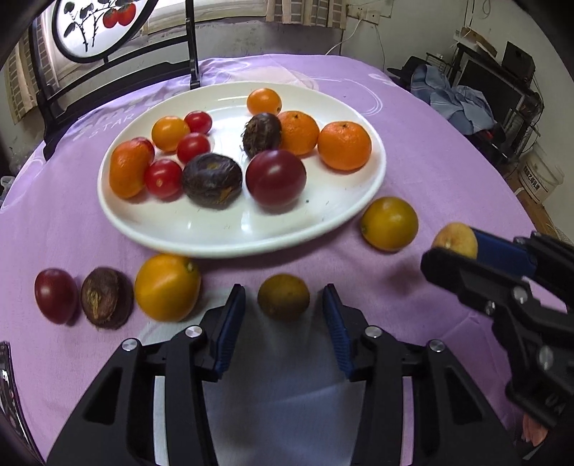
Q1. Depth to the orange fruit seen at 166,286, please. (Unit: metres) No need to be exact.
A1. I'd say 0.09 metres.

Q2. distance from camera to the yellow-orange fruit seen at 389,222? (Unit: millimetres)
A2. 128 millimetres from the camera.

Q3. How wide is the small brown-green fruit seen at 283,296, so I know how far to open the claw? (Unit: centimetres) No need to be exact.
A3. Around 3 centimetres across.

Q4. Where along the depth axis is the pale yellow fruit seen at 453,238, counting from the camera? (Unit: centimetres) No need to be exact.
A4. 8 centimetres.

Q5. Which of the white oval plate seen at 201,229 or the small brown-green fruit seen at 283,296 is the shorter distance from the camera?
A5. The nearer one is the small brown-green fruit.

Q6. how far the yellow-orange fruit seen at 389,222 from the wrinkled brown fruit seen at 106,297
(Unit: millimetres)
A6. Best guess: 183 millimetres.

